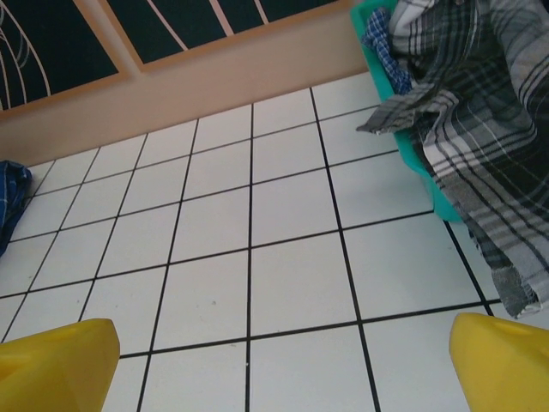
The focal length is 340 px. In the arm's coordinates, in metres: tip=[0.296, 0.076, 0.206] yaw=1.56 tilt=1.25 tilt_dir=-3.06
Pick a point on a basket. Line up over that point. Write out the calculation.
Basket: pixel (437, 202)
Spot straight below the gripper: below the picture
Gap right in the picture: about 0.103 m
Gap up in the picture: about 0.178 m
Picture right, in the arm's axes = (cos(yaw), sin(yaw)) = (cos(1.56), sin(1.56)) = (0.011, 1.000)
Picture up, in the arm's axes = (-sin(yaw), cos(yaw)) = (-1.000, 0.011)
Move = gap right * picture right + gap up * picture up = 0.103 * (0.011, 1.000) + 0.178 * (-1.000, 0.011) = (-0.177, 0.105) m
Goal = tip + move = (0.296, 0.076) + (-0.177, 0.105) = (0.119, 0.181) m
Distance to move = sqrt((-0.177)^2 + 0.105^2) = 0.206 m
Lined up already (within 0.02 m)? 0.206 >= 0.02, so no
